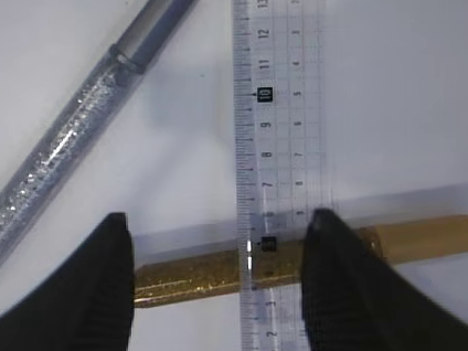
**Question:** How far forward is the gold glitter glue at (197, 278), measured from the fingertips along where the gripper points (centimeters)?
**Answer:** around 4.6 cm

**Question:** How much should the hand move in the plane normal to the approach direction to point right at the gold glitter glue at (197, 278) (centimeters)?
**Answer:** left by 0.6 cm, down by 5.6 cm

